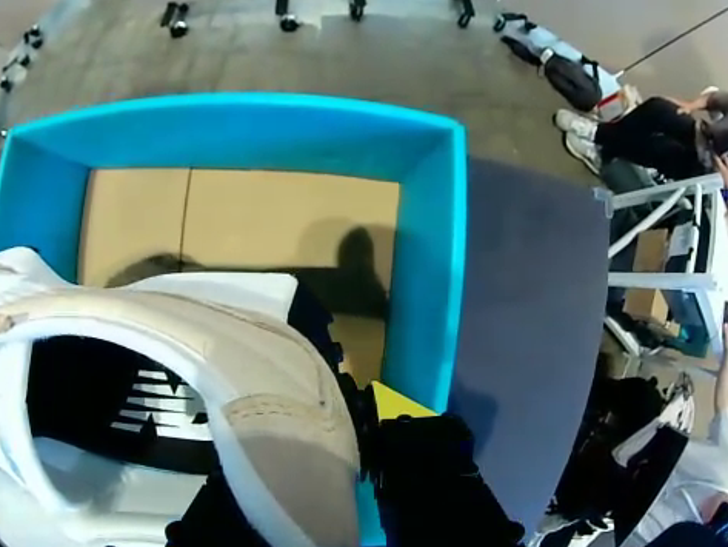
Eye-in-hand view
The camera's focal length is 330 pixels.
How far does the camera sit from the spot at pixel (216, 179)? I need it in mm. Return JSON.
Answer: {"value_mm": 287}
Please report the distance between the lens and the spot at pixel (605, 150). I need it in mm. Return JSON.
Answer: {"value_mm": 1150}
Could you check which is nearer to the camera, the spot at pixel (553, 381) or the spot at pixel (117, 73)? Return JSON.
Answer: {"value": "spot at pixel (553, 381)"}
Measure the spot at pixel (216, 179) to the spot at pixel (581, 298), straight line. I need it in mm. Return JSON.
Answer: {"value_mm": 457}
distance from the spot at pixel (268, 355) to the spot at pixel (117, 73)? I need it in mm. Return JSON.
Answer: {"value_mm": 1644}
